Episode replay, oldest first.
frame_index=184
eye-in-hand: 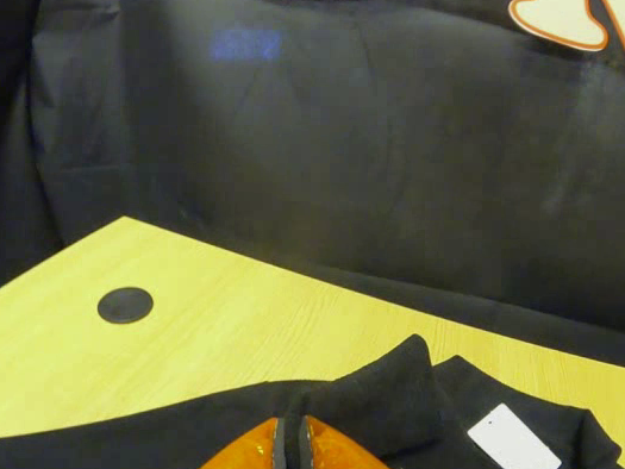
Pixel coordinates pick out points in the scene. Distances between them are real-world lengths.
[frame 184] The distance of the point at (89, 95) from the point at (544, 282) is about 0.691 meters.
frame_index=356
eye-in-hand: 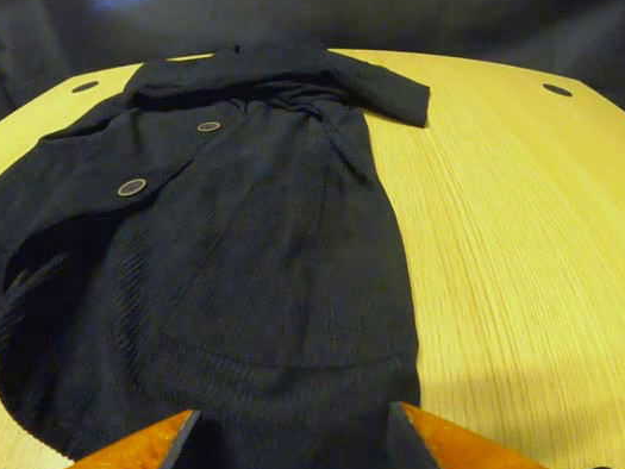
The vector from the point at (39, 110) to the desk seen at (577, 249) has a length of 0.712 meters.
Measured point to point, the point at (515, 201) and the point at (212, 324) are 0.231 meters apart.
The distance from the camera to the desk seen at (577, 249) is 0.223 meters.
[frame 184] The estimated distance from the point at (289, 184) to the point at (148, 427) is 0.351 meters.
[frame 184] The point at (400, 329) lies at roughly 0.341 meters from the camera.
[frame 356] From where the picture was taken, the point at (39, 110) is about 0.494 meters away.
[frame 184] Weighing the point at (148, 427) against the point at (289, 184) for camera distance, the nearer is the point at (148, 427).
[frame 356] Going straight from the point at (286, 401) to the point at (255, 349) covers 0.031 meters.
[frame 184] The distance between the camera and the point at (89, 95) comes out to 0.493 meters.
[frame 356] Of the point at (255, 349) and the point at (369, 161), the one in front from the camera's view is the point at (255, 349).
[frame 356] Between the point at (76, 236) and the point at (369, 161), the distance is 0.212 meters.
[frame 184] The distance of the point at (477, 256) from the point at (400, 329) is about 0.168 meters.
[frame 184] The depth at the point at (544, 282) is 0.423 meters.
